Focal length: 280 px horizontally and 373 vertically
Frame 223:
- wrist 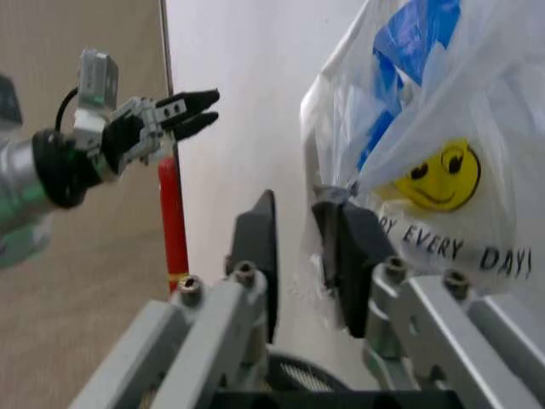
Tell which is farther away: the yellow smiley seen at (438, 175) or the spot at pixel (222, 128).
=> the spot at pixel (222, 128)
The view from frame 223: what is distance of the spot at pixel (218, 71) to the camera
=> approximately 69.7 cm
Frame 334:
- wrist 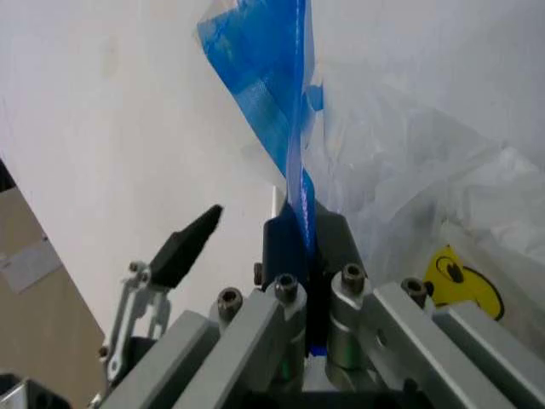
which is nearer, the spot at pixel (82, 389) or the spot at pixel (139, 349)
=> the spot at pixel (139, 349)
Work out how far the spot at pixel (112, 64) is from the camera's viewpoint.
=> approximately 47.0 cm
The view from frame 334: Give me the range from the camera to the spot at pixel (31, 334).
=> approximately 170.8 cm
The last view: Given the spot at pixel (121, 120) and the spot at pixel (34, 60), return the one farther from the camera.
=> the spot at pixel (34, 60)
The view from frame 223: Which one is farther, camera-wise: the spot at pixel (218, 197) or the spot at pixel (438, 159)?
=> the spot at pixel (218, 197)
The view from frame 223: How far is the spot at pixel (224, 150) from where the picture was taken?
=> approximately 71.3 cm
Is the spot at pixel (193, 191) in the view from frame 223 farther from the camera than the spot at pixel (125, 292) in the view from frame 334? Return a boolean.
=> true
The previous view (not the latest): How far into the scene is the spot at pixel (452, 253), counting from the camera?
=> approximately 28.2 cm
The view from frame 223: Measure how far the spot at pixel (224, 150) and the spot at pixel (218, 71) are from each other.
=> approximately 14.8 cm
